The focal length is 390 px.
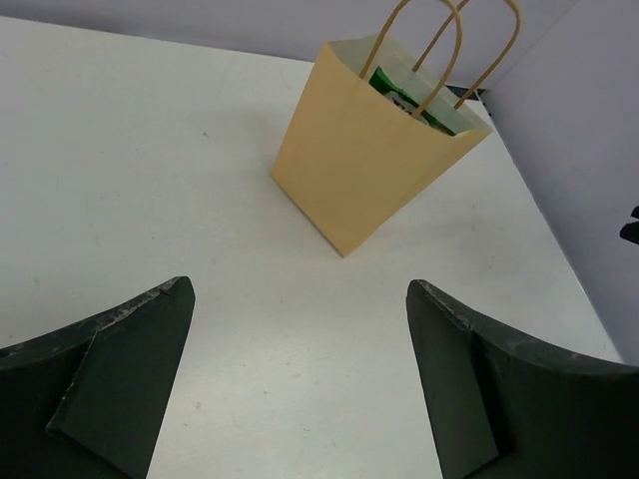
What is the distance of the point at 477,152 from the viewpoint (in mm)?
730

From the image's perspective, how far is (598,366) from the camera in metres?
0.066

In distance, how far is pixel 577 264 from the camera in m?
0.722

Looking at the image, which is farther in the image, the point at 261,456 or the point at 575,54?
the point at 575,54

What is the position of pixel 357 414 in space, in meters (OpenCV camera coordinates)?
(0.050, 0.186, 0.424)

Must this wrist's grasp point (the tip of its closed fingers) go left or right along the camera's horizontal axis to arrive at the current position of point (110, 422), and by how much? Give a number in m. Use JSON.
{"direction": "left", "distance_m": 0.042}

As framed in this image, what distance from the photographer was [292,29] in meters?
0.614

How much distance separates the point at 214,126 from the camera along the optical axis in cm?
52.5

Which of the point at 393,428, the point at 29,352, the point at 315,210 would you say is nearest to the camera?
the point at 29,352

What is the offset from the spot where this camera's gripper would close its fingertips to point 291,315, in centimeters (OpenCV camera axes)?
(-1.8, 6.6, 29.7)

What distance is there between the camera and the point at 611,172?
0.667 m

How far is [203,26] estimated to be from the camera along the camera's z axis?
572 mm

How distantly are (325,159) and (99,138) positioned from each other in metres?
0.266

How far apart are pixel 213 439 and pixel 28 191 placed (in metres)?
0.311

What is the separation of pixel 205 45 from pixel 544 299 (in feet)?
2.175

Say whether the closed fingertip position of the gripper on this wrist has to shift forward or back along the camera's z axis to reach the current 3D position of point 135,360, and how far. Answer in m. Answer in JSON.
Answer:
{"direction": "back", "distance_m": 0.045}

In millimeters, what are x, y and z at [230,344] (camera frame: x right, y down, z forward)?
(-85, 105, 406)

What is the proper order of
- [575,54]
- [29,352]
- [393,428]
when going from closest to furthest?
[29,352] → [393,428] → [575,54]

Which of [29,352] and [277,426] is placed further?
[277,426]

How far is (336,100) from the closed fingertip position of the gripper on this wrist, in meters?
0.282

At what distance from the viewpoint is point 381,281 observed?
0.515 m

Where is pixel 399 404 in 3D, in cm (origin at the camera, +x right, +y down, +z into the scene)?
(10.1, 18.5, 44.7)

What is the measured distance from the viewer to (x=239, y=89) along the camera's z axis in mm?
573

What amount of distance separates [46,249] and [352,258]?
1.119ft

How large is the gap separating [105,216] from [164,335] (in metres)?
0.347

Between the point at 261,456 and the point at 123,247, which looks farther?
the point at 123,247

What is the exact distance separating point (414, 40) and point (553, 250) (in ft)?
1.456
